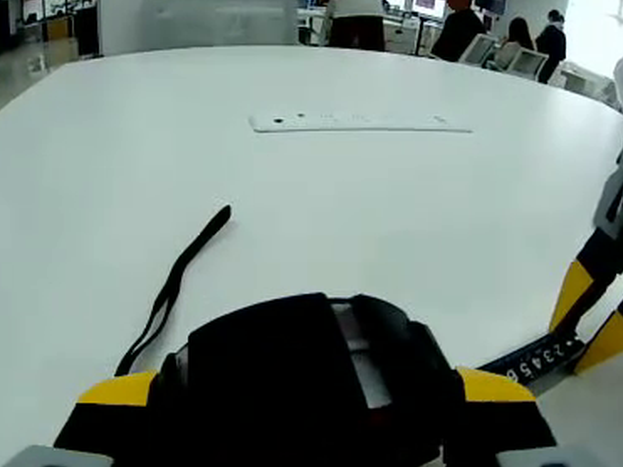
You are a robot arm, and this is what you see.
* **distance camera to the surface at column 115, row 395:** 8 centimeters
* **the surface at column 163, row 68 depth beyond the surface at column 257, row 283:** 40 centimeters
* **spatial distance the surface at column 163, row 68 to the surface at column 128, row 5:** 511 centimeters
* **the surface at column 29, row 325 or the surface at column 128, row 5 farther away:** the surface at column 128, row 5
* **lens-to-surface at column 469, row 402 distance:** 8 centimeters
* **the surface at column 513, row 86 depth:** 85 centimeters
